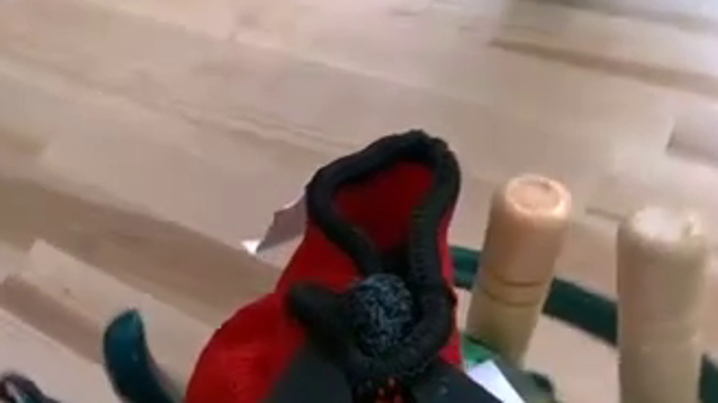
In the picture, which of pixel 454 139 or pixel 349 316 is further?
pixel 454 139

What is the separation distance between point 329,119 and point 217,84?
8.6 cm

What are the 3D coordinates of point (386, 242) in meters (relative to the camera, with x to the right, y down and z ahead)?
(0.004, 0.007, 0.119)

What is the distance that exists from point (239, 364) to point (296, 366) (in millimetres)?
28

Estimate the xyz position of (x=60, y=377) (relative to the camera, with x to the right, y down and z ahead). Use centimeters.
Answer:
(-15.4, 9.1, 35.0)

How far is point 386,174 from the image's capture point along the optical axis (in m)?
0.12

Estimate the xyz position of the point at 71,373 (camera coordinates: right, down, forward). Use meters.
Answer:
(-0.148, 0.088, 0.350)

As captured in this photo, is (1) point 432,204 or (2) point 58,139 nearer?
(1) point 432,204

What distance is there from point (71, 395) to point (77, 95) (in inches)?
8.75

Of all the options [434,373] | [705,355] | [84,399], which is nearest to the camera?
[434,373]

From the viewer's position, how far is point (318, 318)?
0.10m

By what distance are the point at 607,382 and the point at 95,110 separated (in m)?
0.35

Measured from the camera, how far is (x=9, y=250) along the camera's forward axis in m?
0.41

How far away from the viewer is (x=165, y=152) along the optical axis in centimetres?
43.0

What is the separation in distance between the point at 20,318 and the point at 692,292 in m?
0.34

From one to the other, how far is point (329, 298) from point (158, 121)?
0.37 metres

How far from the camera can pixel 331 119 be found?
42.3cm

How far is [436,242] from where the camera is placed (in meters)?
0.11

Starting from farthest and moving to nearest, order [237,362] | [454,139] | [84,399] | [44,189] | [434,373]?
[44,189], [454,139], [84,399], [237,362], [434,373]

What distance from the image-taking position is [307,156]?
1.341ft

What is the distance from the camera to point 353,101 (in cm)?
42.8

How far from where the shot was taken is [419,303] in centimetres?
10.1

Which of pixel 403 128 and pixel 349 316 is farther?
pixel 403 128
